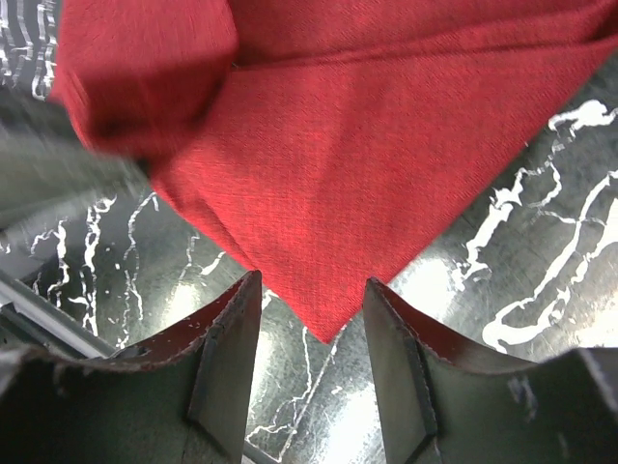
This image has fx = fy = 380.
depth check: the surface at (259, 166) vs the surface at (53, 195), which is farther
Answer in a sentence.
Looking at the surface at (259, 166) and the surface at (53, 195), the one further back is the surface at (259, 166).
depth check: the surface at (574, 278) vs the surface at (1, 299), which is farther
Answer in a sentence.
Looking at the surface at (574, 278) and the surface at (1, 299), the one further back is the surface at (1, 299).
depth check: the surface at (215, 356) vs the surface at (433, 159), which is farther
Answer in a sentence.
Looking at the surface at (215, 356) and the surface at (433, 159), the one further back is the surface at (433, 159).
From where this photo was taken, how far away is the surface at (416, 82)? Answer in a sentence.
The surface at (416, 82) has a depth from the camera of 163 mm.
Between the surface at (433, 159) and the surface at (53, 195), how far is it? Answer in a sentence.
The segment joining the surface at (53, 195) and the surface at (433, 159) has a length of 143 mm.
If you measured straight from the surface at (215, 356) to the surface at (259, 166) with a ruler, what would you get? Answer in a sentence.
In the real scene, the surface at (215, 356) and the surface at (259, 166) are separated by 137 mm, point to point.
